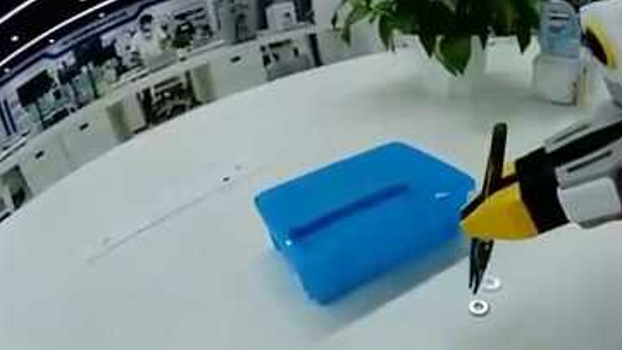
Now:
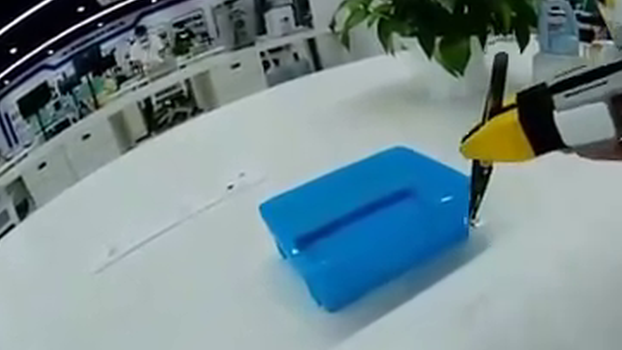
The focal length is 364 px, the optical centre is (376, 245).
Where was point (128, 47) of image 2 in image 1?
[129, 38]
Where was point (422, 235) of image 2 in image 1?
[417, 230]
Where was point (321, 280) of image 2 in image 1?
[314, 272]
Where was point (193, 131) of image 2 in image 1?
[191, 124]
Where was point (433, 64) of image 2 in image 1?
[433, 62]
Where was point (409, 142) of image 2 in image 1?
[406, 138]
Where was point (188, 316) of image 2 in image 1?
[180, 306]
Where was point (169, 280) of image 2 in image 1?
[162, 270]
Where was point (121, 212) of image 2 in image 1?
[116, 202]
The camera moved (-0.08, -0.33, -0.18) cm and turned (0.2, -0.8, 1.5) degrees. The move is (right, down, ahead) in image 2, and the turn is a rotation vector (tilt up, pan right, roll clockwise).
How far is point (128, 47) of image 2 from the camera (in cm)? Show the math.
Same point in image 1: (129, 38)
Lens distortion: too large to triangulate
Depth ≈ 326.3 cm
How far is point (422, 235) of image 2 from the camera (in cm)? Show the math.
Same point in image 1: (417, 230)
Lens distortion: small
Without the rotation = (417, 230) rotated by (-0.2, 0.8, -1.5) degrees = (422, 230)
Shift in y = 230 − 235 = -5 px, too small to triangulate
Depth ≈ 29.9 cm
